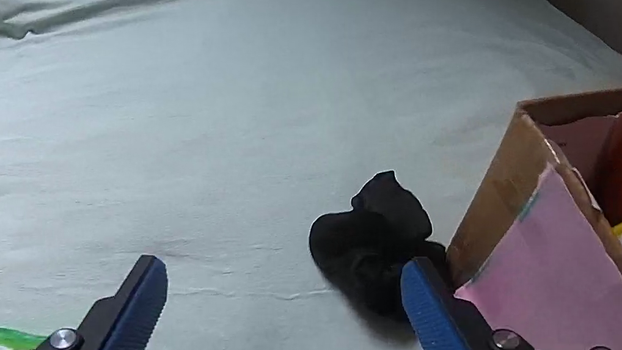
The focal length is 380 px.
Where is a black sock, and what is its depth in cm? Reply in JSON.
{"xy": [372, 250], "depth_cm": 15.8}
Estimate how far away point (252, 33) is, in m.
0.321
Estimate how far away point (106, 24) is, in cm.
35.4
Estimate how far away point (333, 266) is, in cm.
16.6
